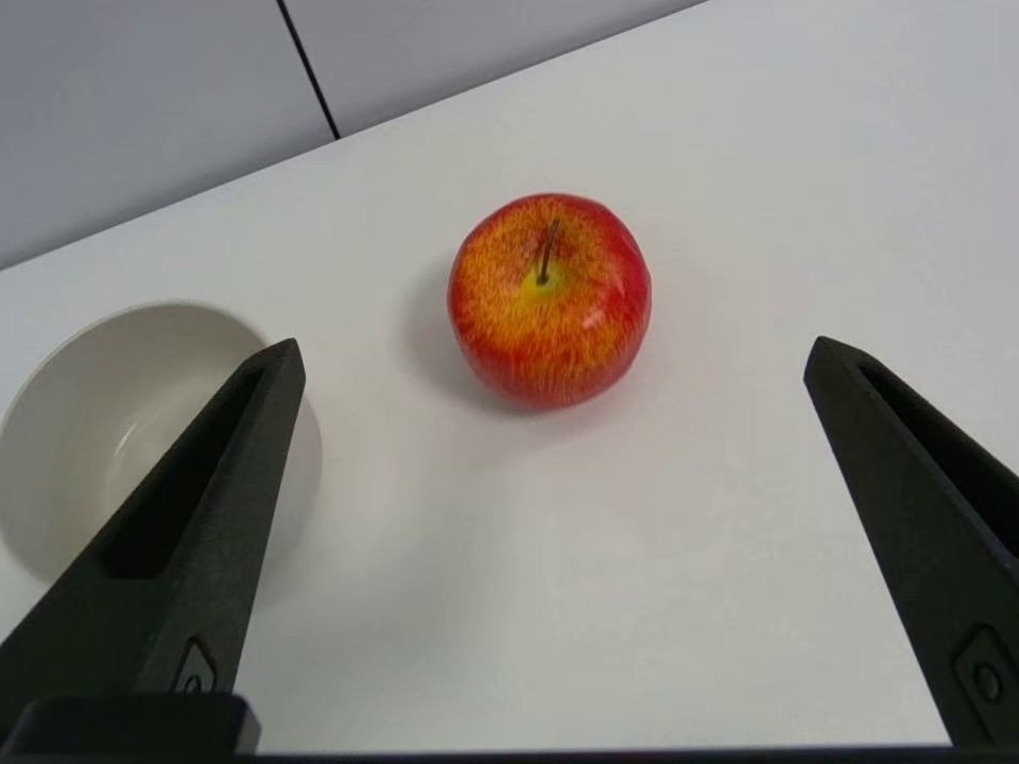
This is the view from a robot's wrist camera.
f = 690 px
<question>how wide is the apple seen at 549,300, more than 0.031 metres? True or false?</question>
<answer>true</answer>
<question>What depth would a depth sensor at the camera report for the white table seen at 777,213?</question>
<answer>0.33 metres</answer>
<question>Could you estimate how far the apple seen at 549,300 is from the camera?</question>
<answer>0.24 metres</answer>
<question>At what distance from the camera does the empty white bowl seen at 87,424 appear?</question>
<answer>0.28 metres</answer>
